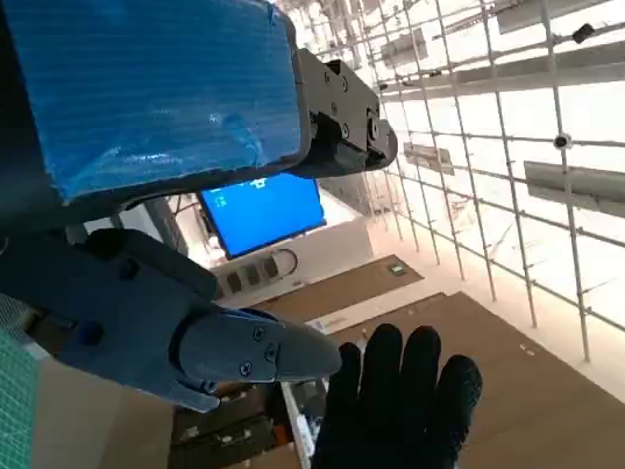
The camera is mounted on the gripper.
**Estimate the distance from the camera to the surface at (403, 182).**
16.4 ft

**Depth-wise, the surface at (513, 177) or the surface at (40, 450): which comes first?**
The surface at (40, 450)

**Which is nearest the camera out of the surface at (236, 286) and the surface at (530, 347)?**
The surface at (530, 347)

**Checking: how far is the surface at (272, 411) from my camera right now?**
9.9 ft

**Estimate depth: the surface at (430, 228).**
15.6 ft

